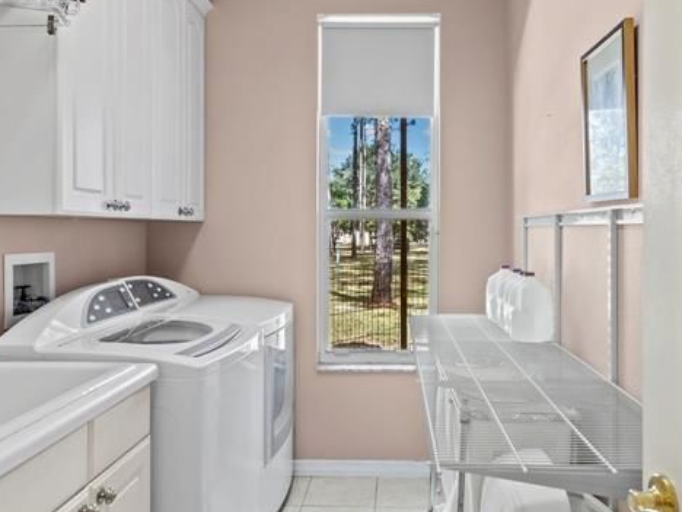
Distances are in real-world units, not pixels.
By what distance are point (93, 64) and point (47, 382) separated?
101 cm

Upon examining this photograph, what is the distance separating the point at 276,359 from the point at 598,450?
5.78 feet

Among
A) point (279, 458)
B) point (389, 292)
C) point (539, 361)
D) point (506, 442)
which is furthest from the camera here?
point (389, 292)

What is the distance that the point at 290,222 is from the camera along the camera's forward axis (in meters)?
3.24

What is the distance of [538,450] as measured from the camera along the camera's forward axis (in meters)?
1.14

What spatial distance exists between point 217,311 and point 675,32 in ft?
7.53

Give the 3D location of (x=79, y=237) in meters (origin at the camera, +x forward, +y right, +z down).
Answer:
(2.62, -1.07, -0.08)

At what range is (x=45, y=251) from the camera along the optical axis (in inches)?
94.1

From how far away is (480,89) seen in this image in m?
3.13

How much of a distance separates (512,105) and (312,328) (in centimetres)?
152

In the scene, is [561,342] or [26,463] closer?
[26,463]

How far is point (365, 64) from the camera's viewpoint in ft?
10.6

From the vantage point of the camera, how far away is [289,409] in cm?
309

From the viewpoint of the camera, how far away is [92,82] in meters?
2.05

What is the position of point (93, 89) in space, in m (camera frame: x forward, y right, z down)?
(2.07, -0.81, -0.55)

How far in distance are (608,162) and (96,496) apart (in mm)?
1526

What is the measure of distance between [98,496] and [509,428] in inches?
39.5

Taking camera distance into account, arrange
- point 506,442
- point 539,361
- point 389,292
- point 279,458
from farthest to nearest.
point 389,292 → point 279,458 → point 539,361 → point 506,442

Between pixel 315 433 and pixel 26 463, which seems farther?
pixel 315 433

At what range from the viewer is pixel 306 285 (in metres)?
3.26

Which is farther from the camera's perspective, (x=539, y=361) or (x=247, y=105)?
(x=247, y=105)

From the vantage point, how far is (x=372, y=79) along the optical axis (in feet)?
10.6

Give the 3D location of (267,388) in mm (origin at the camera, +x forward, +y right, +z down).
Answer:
(2596, -294, 536)
